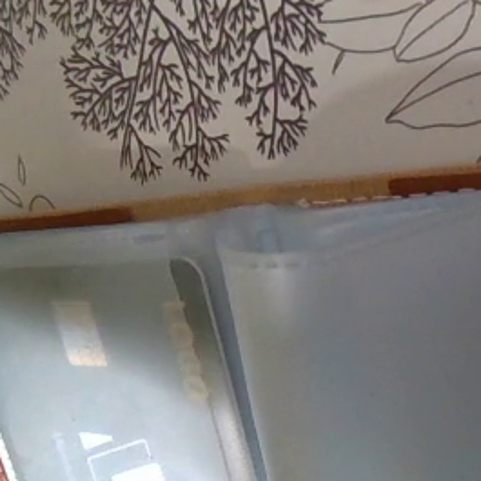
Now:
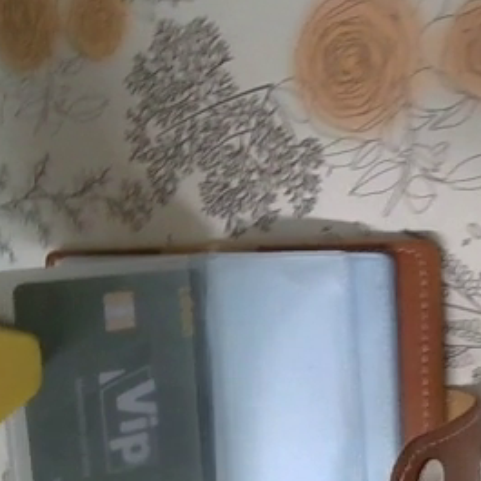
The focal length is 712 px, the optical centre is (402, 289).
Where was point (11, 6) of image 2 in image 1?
out of view
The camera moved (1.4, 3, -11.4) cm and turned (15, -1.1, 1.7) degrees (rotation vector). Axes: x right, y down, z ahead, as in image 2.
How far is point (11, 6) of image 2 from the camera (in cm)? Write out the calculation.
Match in image 1: out of view, so can't triangulate
Estimated depth ≈ 26.1 cm
